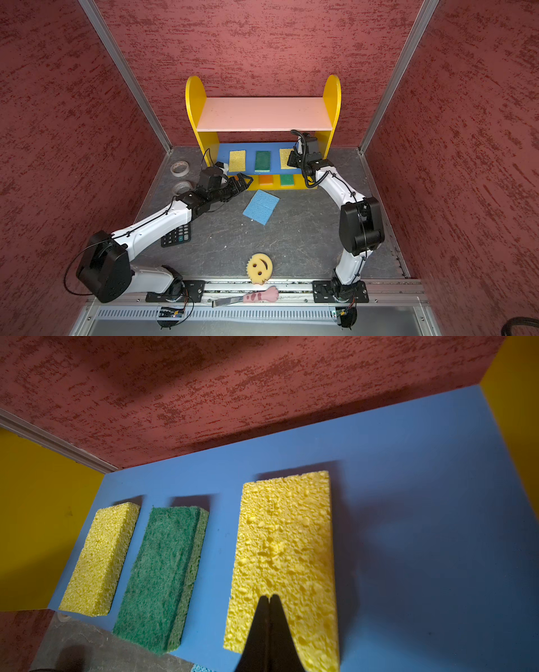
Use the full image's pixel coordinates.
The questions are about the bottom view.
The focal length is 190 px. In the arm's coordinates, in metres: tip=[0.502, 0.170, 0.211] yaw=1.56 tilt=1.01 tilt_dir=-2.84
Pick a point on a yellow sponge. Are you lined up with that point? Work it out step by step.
Yellow sponge: at (284, 557)
Going straight down, the gripper lands at: (286, 606)
Gap right in the image ≈ 0.000 m
Gap up in the image ≈ 0.028 m
Image right, in the arm's axes = (cos(yaw), sin(yaw)) = (cos(1.56), sin(1.56)) = (0.011, 1.000)
Image up, in the arm's axes = (-sin(yaw), cos(yaw)) = (-1.000, 0.011)
Move = gap right × image right + gap up × image up = 0.000 × (0.011, 1.000) + 0.028 × (-1.000, 0.011) = (-0.028, 0.000) m
Goal = tip + move = (0.502, 0.170) + (-0.028, 0.000) = (0.474, 0.170) m
Distance to move = √((-0.028)² + 0.000²) = 0.028 m
Lined up (within 0.02 m)? 0.028 ≥ 0.02, so no
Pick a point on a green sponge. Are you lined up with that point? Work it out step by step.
Green sponge: at (166, 571)
Going straight down, the gripper lands at: (286, 606)
Gap right in the image ≈ -0.112 m
Gap up in the image ≈ 0.026 m
Image right, in the arm's axes = (cos(yaw), sin(yaw)) = (cos(1.56), sin(1.56)) = (0.011, 1.000)
Image up, in the arm's axes = (-sin(yaw), cos(yaw)) = (-1.000, 0.011)
Move = gap right × image right + gap up × image up = -0.112 × (0.011, 1.000) + 0.026 × (-1.000, 0.011) = (-0.027, -0.112) m
Goal = tip + move = (0.502, 0.170) + (-0.027, -0.112) = (0.475, 0.058) m
Distance to move = √((-0.027)² + (-0.112)²) = 0.115 m
Lined up (within 0.02 m)? 0.115 ≥ 0.02, so no
